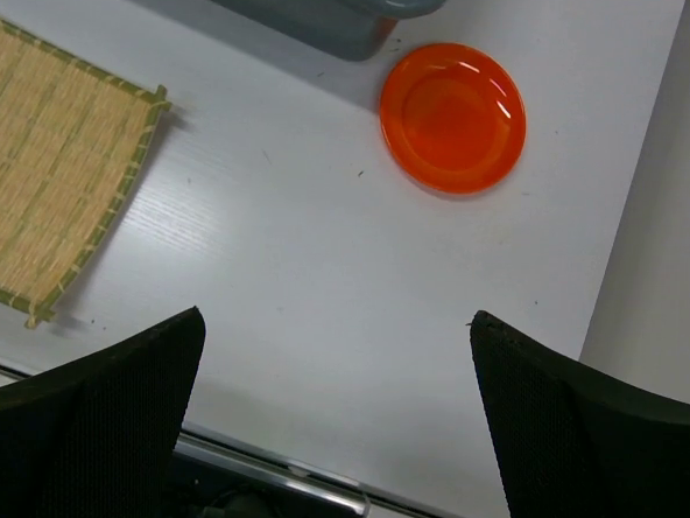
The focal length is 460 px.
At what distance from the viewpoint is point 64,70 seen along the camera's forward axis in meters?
0.40

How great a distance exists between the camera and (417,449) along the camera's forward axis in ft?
1.40

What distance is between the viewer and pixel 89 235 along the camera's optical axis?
38.8 cm

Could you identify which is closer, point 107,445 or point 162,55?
point 107,445

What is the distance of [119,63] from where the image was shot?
0.41 metres

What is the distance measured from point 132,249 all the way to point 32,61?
0.598ft

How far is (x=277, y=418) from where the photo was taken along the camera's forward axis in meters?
0.41

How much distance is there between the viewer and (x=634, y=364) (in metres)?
0.42

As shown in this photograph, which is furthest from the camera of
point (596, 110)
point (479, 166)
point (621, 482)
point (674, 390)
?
point (596, 110)

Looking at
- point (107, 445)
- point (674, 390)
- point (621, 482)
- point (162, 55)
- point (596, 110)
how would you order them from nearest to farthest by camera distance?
point (621, 482) < point (107, 445) < point (674, 390) < point (162, 55) < point (596, 110)

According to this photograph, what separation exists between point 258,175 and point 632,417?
38.9 centimetres

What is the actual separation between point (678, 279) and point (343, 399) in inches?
13.09

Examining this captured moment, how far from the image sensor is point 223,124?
16.47 inches

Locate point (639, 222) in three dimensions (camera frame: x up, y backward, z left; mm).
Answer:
(39, -479, -315)

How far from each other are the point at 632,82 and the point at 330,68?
13.43 inches

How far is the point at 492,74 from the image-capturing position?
459 millimetres

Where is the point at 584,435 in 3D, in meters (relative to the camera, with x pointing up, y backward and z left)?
(-0.029, -0.074, -0.039)

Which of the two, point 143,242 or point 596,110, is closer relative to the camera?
point 143,242

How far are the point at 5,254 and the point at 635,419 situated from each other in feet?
1.48

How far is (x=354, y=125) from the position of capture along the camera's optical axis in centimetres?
43.9

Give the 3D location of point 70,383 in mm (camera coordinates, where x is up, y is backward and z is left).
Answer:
(-23, -85, 51)

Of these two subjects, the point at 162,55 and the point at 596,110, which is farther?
the point at 596,110

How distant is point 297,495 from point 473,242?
11.17 inches
